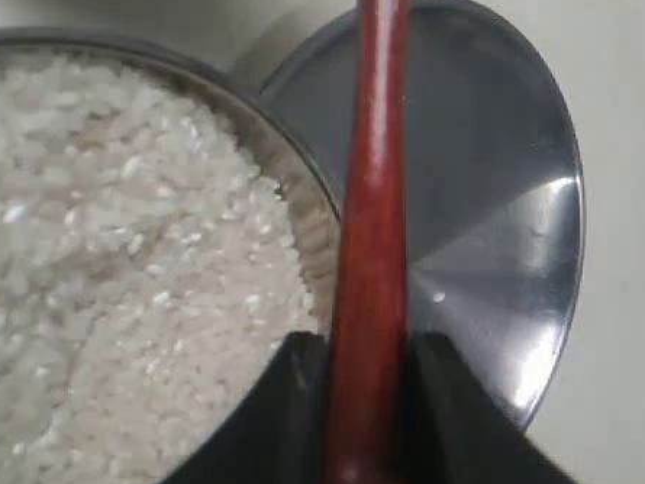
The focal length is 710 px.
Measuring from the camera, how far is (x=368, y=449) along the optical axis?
10.3 centimetres

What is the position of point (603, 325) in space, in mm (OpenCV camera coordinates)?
(156, 46, 392)

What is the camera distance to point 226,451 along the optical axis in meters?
0.082

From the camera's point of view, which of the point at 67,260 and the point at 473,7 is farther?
the point at 473,7

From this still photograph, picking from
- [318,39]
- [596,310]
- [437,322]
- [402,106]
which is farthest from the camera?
[596,310]

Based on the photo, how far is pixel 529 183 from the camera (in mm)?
301

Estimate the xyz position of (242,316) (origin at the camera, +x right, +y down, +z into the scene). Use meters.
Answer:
(-0.018, 0.017, 0.164)

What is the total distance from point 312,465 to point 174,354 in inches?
2.81

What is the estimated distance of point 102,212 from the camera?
0.136 m

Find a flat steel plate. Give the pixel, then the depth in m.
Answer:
(506, 196), 0.296 m

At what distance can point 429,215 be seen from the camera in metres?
0.273

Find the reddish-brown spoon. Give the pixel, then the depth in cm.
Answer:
(373, 165), 10.6 cm

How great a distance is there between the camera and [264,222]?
16.2cm

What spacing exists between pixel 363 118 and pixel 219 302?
0.069 m

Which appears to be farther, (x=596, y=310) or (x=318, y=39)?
(x=596, y=310)

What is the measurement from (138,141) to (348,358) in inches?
2.35

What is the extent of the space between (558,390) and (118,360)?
0.910 feet

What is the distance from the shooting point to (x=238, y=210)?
15.6 cm

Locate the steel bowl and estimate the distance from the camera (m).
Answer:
[248, 112], 0.143 m

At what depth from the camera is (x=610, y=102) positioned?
360 millimetres
